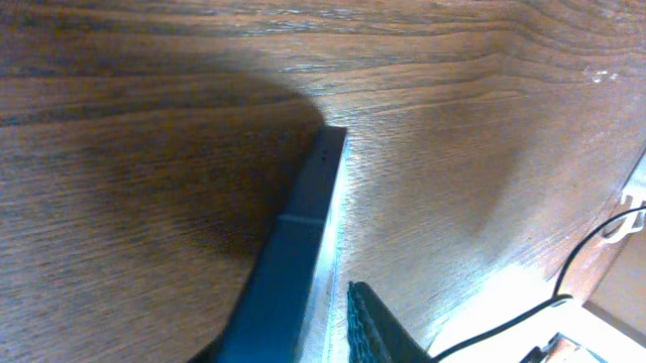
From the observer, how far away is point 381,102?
0.099 metres

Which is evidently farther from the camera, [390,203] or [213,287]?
[390,203]

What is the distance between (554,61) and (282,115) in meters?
0.144

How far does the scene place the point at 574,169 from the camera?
244 mm

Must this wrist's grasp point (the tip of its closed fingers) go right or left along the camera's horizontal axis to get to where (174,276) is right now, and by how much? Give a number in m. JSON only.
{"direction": "left", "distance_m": 0.038}

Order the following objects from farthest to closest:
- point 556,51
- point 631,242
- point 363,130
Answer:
point 631,242
point 556,51
point 363,130

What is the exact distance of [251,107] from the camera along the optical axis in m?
0.077

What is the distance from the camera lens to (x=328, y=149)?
0.263 ft

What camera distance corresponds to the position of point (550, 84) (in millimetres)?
161

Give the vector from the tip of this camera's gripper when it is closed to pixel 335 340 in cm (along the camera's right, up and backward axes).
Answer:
(0.6, -3.4, -4.4)

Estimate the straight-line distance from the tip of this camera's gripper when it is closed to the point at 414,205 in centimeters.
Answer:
6.0

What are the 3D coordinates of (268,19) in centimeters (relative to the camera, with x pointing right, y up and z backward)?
(-1.2, 3.5, -7.0)

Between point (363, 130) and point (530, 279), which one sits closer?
point (363, 130)

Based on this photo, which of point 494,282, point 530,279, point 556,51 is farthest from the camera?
point 530,279

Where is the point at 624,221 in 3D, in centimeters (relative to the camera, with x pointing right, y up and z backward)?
(41.7, -5.5, -44.9)

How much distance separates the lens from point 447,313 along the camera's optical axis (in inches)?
8.46

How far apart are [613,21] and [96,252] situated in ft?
0.807

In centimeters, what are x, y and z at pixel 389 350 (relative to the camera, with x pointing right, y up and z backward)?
(1.2, -3.1, -6.0)

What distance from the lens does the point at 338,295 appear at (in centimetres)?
12.9

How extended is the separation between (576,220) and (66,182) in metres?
0.394

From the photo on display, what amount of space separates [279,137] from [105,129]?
3.8cm

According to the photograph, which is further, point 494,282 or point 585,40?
point 494,282

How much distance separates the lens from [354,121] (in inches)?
3.81

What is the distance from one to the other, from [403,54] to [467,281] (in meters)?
0.168

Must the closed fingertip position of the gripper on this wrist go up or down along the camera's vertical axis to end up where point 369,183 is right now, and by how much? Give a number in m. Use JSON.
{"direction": "up", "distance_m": 0.033}

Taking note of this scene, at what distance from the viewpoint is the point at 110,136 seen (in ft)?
0.205

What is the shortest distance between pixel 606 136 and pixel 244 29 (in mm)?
301
